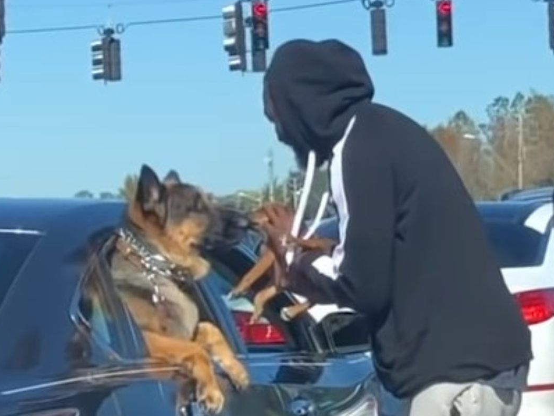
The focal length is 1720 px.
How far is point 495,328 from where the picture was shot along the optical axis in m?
4.26

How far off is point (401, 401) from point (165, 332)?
0.84 meters

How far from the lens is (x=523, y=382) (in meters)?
4.41

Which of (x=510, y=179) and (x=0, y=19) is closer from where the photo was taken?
(x=0, y=19)

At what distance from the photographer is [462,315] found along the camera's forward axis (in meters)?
4.22

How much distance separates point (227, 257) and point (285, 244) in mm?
1175

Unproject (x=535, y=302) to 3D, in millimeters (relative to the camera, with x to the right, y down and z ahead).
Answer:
(1231, 448, 8195)

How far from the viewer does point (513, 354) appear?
4296 mm

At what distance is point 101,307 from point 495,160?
241 ft

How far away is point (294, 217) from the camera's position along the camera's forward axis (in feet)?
15.3

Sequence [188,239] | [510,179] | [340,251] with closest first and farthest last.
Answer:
[340,251], [188,239], [510,179]

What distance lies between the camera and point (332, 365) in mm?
5874

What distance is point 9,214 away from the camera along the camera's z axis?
493cm

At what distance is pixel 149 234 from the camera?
16.4ft

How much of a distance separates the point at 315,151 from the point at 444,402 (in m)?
0.70

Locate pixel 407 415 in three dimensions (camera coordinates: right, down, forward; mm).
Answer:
(330, 526, 4363)

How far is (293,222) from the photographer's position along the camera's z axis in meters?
4.64

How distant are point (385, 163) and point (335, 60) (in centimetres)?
31

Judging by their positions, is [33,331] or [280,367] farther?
[280,367]

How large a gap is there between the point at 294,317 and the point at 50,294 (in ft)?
4.58

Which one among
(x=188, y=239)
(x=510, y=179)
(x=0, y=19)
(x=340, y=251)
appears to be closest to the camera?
(x=340, y=251)

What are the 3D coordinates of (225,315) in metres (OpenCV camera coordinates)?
(-0.16, 0.34, 5.45)
